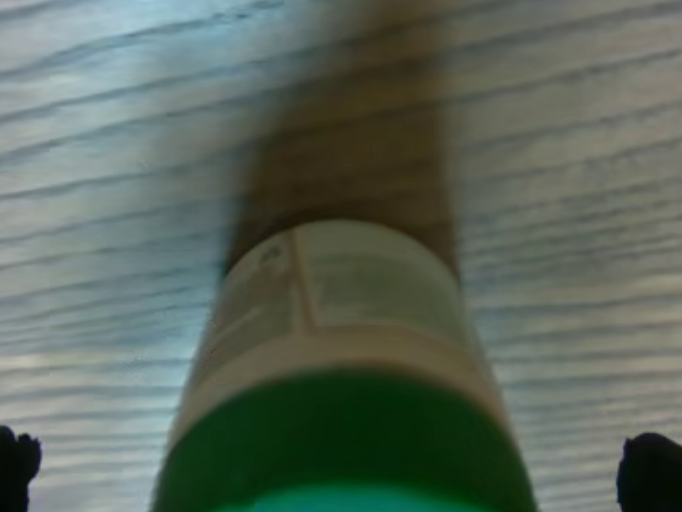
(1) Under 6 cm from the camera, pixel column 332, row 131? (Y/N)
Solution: N
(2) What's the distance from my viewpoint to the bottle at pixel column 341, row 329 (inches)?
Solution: about 4.1 in
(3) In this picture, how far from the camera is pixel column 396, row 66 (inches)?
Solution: about 5.2 in
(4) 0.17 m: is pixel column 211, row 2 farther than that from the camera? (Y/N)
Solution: N
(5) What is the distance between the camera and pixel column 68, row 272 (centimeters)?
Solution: about 15.4 cm
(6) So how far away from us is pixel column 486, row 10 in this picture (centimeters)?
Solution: about 12.7 cm
